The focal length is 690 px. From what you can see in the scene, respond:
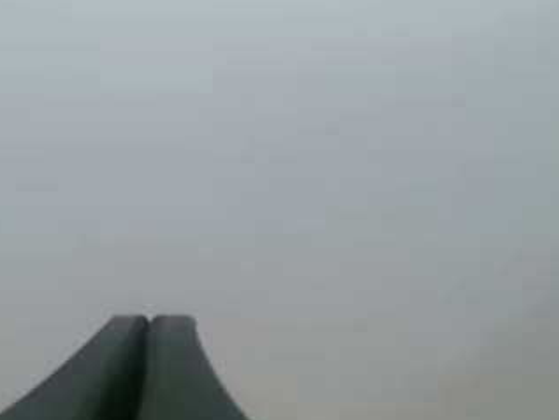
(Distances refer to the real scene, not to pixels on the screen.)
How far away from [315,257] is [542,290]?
15.8 cm

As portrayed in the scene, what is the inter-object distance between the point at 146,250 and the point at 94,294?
4.9 cm

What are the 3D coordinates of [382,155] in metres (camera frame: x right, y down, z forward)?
(0.070, -0.038, 0.480)

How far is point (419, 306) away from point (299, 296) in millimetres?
83

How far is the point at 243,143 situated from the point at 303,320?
0.431 ft

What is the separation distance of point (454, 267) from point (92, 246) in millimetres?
254

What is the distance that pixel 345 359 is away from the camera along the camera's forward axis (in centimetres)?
49.1

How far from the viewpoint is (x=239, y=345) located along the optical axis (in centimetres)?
48.8

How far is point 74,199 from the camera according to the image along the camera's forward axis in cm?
47.4

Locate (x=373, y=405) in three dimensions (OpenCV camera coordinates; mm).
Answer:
(65, 137, 494)

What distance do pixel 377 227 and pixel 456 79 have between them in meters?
0.12

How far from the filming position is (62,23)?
0.46m

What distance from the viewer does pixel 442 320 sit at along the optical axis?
491 millimetres

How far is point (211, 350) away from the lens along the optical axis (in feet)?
1.60

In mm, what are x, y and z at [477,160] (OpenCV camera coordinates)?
(135, -35, 483)

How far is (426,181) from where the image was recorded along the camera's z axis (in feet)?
1.58

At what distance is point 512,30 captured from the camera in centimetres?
47.7

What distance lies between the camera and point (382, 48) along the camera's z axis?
47.5cm
